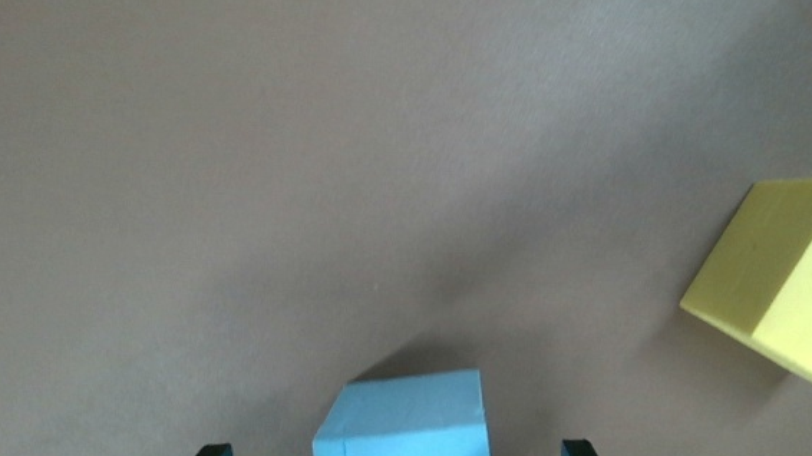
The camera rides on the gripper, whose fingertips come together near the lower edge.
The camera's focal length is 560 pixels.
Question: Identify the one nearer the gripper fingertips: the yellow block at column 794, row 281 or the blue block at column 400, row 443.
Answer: The blue block.

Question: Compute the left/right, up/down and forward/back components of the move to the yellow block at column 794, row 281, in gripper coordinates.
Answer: Right by 13.2 cm, then up by 4.6 cm, then forward by 2.5 cm.

